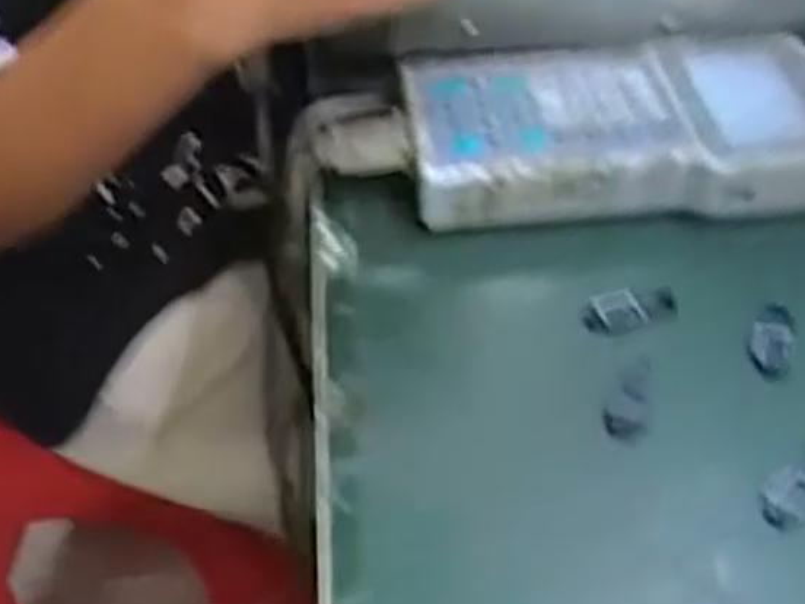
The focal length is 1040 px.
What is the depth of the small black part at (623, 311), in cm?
43.0
